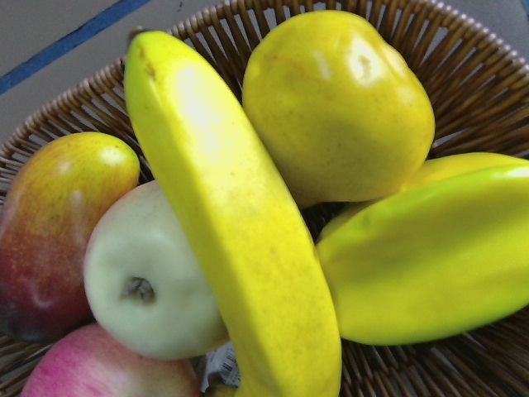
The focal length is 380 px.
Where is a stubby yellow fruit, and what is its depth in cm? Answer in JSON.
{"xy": [339, 109], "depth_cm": 12.1}
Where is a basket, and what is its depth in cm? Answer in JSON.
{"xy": [474, 78], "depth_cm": 15.4}
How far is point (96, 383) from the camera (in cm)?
15.9
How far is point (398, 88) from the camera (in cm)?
12.4
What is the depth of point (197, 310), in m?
0.14
